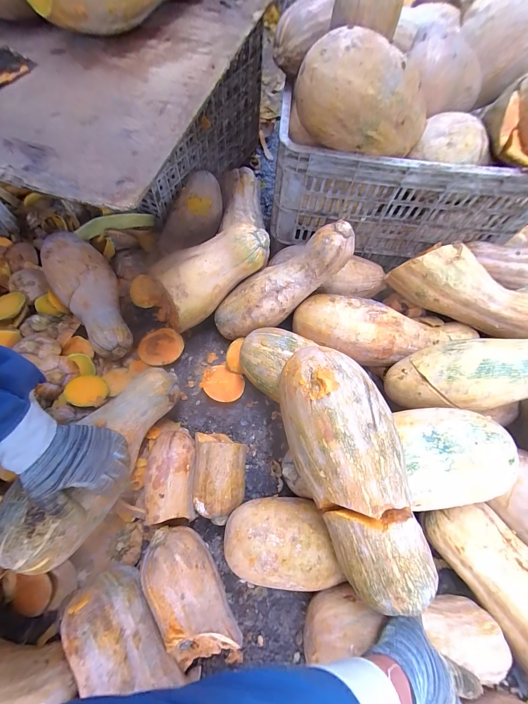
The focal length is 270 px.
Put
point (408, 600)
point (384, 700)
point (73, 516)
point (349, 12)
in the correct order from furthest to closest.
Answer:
point (349, 12)
point (73, 516)
point (408, 600)
point (384, 700)

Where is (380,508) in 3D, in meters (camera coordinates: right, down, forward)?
(0.128, 0.177, 0.292)

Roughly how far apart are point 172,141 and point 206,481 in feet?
1.579

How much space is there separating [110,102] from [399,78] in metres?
0.389

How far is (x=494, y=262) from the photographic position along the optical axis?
574mm

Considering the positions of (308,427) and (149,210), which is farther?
(149,210)

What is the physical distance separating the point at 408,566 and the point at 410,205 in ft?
1.943

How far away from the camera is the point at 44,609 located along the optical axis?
0.366 metres

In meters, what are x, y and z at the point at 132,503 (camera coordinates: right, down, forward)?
(-0.232, 0.268, 0.434)

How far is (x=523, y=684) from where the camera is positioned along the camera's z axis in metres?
0.382

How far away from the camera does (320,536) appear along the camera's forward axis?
0.360 meters

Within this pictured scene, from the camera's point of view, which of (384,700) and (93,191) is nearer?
(384,700)

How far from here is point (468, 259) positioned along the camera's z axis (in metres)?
0.521

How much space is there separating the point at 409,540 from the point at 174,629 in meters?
0.315

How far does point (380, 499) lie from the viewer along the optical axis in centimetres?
29.4

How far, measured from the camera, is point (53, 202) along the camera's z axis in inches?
25.40

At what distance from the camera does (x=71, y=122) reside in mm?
369

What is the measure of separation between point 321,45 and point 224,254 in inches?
11.01

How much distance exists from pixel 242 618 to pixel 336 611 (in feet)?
0.534

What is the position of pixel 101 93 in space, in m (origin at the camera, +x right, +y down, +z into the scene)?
(-0.230, -0.358, 0.395)

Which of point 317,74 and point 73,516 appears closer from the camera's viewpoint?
point 73,516

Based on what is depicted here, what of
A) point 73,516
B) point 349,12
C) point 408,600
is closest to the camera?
point 408,600

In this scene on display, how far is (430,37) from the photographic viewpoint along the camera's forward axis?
1.580ft
